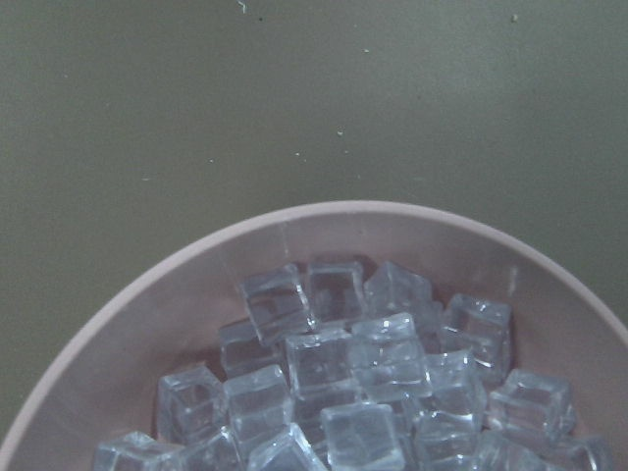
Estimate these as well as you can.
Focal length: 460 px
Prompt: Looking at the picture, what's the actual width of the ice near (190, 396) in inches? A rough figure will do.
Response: 1

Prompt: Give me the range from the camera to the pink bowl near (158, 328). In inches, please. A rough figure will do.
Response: 6

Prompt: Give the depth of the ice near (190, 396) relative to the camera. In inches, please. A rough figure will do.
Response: 7

